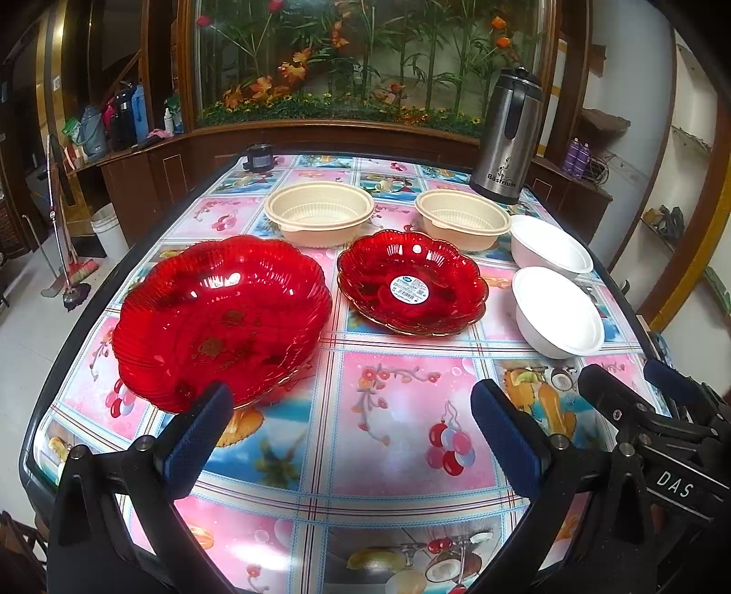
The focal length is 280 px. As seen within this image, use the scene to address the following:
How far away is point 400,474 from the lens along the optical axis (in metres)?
0.171

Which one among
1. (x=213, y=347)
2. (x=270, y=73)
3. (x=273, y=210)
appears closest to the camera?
(x=213, y=347)

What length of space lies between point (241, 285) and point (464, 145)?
1.336 m

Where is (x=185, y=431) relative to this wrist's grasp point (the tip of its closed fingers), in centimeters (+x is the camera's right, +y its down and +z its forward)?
(-5.1, 0.6, -6.1)

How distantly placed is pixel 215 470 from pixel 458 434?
0.614 feet

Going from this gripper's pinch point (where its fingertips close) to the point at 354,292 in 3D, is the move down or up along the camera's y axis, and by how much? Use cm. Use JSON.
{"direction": "up", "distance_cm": 4.2}

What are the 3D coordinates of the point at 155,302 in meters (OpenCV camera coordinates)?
(-0.200, 0.003, 0.237)

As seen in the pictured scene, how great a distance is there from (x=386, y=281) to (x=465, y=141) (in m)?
1.228

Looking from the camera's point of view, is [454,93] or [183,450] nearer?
[183,450]

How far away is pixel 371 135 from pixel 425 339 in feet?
3.962

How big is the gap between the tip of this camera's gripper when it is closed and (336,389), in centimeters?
10.0

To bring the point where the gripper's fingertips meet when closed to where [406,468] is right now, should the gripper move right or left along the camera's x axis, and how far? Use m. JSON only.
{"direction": "right", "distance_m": 0.040}

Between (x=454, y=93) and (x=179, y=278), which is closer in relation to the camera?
(x=179, y=278)

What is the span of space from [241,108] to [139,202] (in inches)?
30.41

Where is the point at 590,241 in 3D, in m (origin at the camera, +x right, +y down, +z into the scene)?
(1.492, -0.363, 1.263)

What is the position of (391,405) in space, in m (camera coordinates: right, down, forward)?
(0.032, 0.085, 0.214)

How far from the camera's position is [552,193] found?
45.57 inches

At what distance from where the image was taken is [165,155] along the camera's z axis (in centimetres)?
108.1

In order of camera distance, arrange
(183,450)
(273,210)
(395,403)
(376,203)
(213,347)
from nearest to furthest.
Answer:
(183,450) < (395,403) < (213,347) < (273,210) < (376,203)

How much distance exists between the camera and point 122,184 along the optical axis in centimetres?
109.7

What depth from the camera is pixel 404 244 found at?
0.337 metres

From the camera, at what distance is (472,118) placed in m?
1.124

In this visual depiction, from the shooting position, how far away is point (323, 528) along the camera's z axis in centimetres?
13.9

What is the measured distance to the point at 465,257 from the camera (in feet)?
1.030

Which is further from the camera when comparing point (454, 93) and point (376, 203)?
point (454, 93)

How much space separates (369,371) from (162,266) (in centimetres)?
23.6

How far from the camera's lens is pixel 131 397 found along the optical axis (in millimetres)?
188
